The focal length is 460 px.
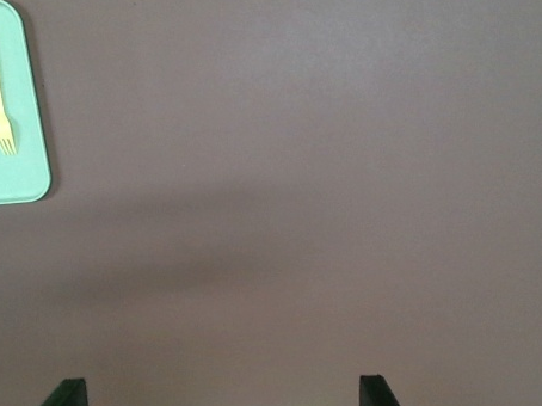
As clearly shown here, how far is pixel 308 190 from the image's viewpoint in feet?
2.117

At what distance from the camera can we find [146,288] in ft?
2.209

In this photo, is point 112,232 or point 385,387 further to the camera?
point 112,232

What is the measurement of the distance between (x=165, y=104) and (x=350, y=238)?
316 mm

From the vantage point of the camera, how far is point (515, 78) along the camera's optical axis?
0.617m

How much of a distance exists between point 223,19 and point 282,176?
0.218 meters

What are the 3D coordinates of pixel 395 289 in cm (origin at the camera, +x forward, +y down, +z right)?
(67.6, 12.6, 18.1)

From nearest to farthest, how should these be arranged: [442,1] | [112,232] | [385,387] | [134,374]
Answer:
[385,387]
[442,1]
[112,232]
[134,374]

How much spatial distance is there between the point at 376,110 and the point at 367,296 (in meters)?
0.266

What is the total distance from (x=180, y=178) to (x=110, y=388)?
1.167ft

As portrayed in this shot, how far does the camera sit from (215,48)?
1.985ft

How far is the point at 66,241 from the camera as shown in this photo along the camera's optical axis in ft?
2.157

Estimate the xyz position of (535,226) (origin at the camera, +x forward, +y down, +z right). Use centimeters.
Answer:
(65.8, 3.3, 37.2)

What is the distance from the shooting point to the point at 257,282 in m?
0.672

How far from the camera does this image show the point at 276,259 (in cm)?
66.6

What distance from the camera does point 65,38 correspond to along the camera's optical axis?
60.0cm

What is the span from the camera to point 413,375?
70.5 centimetres

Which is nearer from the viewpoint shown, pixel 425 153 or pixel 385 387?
pixel 385 387

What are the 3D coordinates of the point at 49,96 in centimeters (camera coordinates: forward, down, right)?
(61.5, -14.5, -29.9)

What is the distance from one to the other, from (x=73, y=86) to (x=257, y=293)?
15.11 inches

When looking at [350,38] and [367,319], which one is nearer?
[350,38]

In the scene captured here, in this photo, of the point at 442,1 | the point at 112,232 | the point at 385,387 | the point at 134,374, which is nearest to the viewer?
the point at 385,387

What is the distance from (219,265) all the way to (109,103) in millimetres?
271
